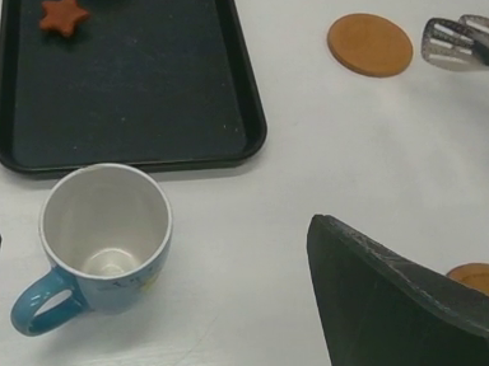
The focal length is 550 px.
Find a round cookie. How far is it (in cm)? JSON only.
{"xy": [368, 41], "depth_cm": 58.5}
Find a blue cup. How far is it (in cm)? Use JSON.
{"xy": [106, 214], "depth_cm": 39.7}
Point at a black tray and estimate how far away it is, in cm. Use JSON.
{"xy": [131, 93], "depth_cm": 53.3}
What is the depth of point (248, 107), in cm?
51.9
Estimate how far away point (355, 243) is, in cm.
11.7
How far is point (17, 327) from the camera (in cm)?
33.4
